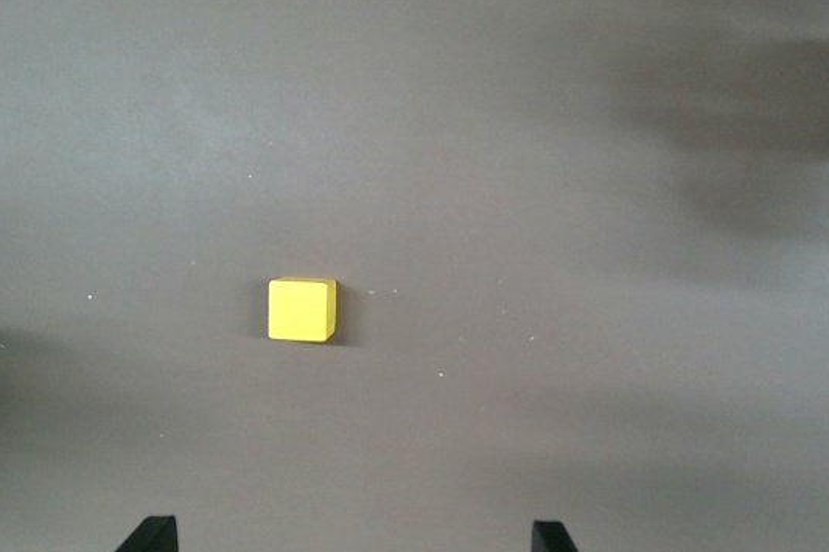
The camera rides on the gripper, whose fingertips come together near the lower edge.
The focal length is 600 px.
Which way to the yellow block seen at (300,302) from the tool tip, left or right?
Looks like left.

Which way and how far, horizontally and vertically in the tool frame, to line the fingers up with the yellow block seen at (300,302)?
It's 6.8 centimetres to the left and 3.3 centimetres up.

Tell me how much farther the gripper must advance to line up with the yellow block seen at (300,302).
33.8 centimetres from the fingertips.

